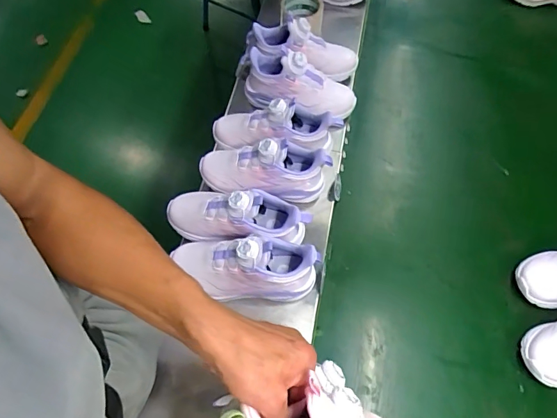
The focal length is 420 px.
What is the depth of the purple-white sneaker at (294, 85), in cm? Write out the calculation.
Edge pixels: (245, 80), (355, 95)
Real size across the view: about 20.7 cm
Size in pixels = sqrt((355 - 245)^2 + (95 - 80)^2) = 111 px
Distance from the camera = focal length * real size / size in pixels = 420 * 20.7 / 111 = 78.3 cm
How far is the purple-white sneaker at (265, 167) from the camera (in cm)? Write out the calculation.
Edge pixels: (199, 161), (324, 179)
Real size across the view: about 20.8 cm
Size in pixels = sqrt((324 - 199)^2 + (179 - 161)^2) = 126 px
Distance from the camera = focal length * real size / size in pixels = 420 * 20.8 / 126 = 69.3 cm
